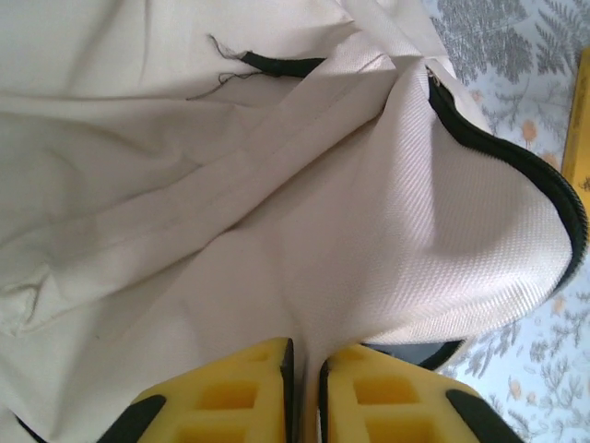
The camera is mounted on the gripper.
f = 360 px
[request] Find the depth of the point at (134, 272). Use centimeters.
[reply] It's 20.1 cm away.
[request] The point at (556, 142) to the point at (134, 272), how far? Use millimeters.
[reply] My estimate is 390 mm.
